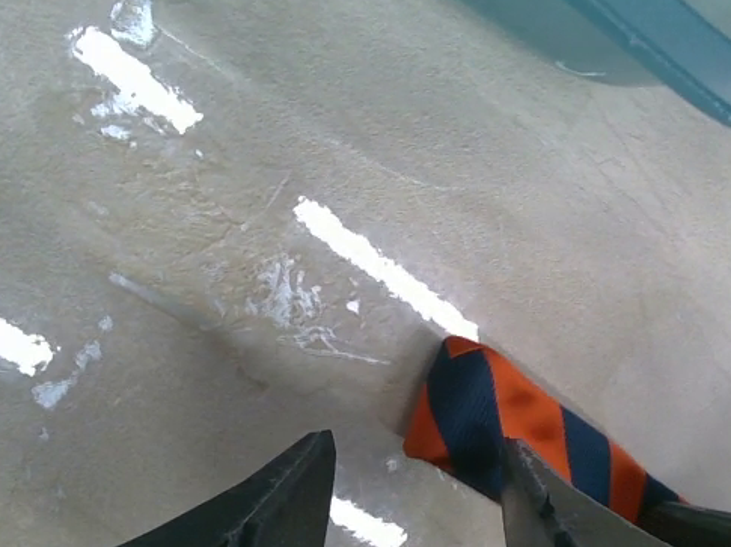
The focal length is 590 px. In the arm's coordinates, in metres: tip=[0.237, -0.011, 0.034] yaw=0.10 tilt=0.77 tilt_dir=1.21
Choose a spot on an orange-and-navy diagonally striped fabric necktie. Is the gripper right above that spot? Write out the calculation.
Orange-and-navy diagonally striped fabric necktie: at (477, 401)
Where the gripper would land: (383, 423)
Offset right in the picture: about 0.019 m
Offset up in the picture: about 0.010 m
Picture right, in the arm's axes = (cos(yaw), sin(yaw)) = (cos(0.10), sin(0.10)) = (0.995, 0.100)
Picture up, in the arm's axes = (-sin(yaw), cos(yaw)) = (-0.100, 0.995)
Move = offset right * picture right + offset up * picture up = 0.019 * (0.995, 0.100) + 0.010 * (-0.100, 0.995) = (0.018, 0.012) m
Target = tip + move = (0.237, -0.011) + (0.018, 0.012) = (0.255, 0.001) m
Distance to move = sqrt(0.018^2 + 0.012^2) = 0.022 m
Lined up (within 0.02 m)? 0.022 >= 0.02, so no
